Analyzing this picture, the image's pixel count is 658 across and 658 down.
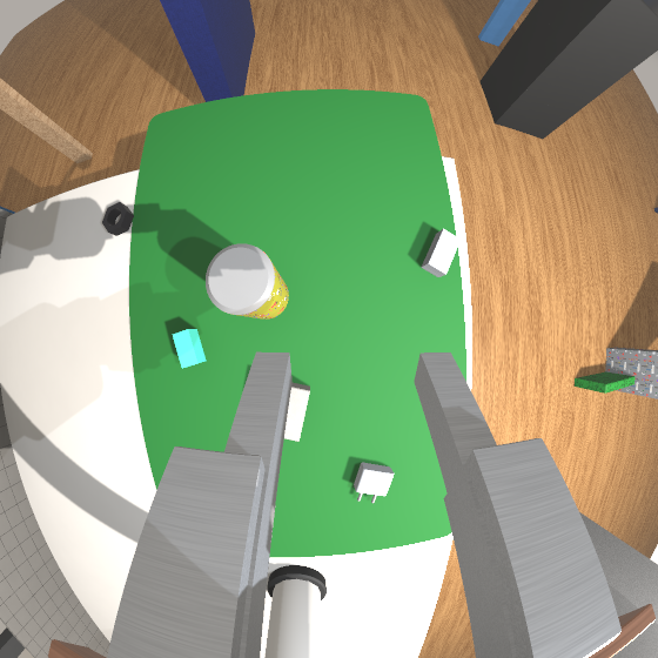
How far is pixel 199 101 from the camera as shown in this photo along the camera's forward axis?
1103 millimetres

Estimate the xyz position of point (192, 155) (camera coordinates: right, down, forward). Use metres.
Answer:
(-0.187, -0.237, 0.331)

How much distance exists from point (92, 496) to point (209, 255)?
17.25 inches

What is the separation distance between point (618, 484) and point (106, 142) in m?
4.045

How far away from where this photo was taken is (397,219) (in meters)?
0.346

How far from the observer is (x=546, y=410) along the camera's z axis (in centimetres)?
120.8

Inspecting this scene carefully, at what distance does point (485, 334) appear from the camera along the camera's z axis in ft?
3.879

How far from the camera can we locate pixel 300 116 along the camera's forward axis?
0.339m

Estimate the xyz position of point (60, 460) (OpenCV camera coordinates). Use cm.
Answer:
(-45.1, 22.0, 32.3)

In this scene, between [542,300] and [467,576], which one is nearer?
[467,576]

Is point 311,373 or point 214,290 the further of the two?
point 311,373

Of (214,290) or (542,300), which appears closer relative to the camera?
(214,290)

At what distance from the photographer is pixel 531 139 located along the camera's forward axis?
3.936 feet

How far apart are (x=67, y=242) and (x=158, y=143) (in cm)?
20.6

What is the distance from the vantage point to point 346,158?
34.2 cm

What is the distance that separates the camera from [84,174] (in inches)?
42.14

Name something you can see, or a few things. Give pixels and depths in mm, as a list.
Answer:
- plug (373, 479): 325 mm
- nut (113, 217): 319 mm
- can (246, 283): 205 mm
- block (188, 348): 308 mm

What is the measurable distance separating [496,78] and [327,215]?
166.1 centimetres
